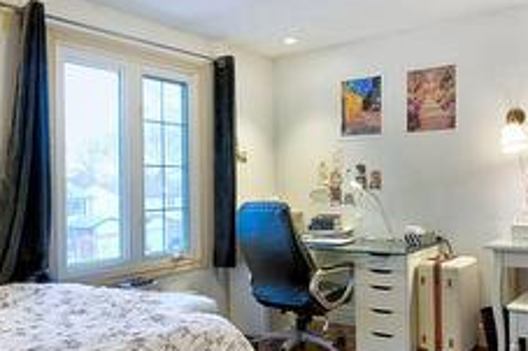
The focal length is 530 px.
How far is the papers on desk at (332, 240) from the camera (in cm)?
390.6
